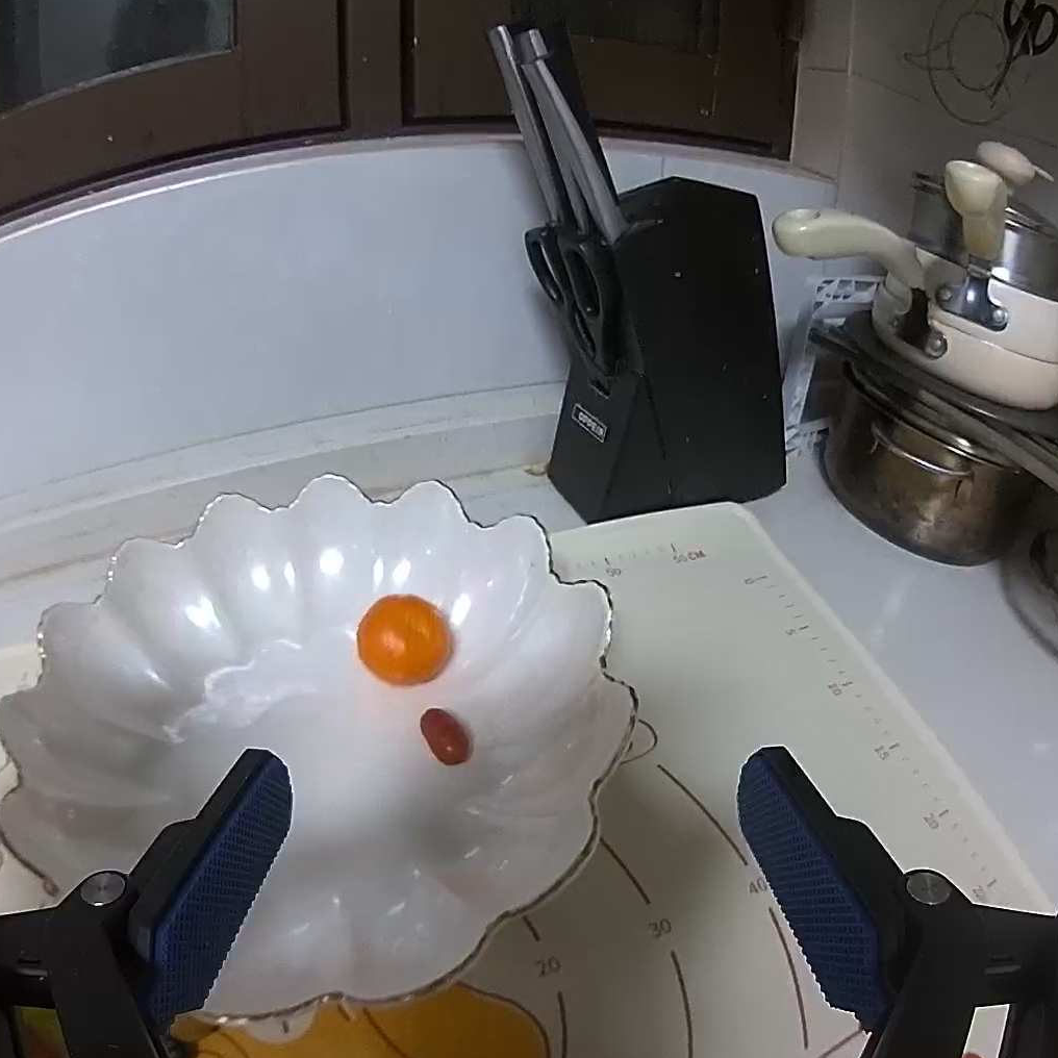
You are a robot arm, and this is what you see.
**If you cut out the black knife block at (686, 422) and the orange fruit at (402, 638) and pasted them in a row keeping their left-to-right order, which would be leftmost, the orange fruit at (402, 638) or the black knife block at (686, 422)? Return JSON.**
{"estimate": "the orange fruit"}

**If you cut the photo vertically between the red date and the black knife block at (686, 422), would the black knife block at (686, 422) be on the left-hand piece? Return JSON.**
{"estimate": "no"}

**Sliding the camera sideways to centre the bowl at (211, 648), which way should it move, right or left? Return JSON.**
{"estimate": "left"}

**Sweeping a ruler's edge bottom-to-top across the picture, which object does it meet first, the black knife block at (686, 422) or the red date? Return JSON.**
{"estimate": "the red date"}

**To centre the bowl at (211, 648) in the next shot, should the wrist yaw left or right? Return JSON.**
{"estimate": "left"}

